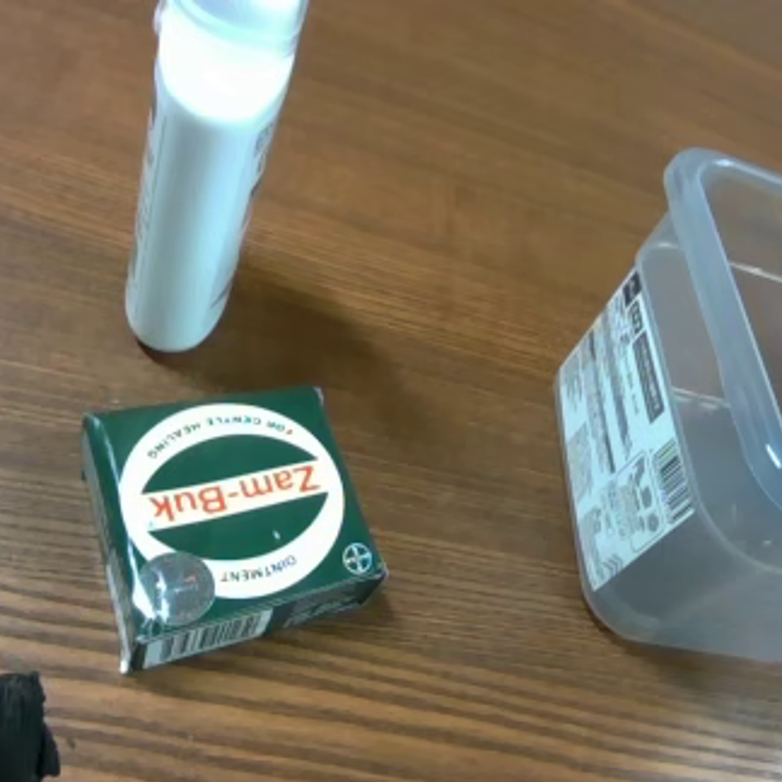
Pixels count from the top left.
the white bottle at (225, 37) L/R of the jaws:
Left.
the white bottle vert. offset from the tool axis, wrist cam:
Up by 7.6 cm.
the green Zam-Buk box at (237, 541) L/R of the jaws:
Left.
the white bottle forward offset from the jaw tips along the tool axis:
12.8 cm.
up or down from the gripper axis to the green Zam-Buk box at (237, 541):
Down.
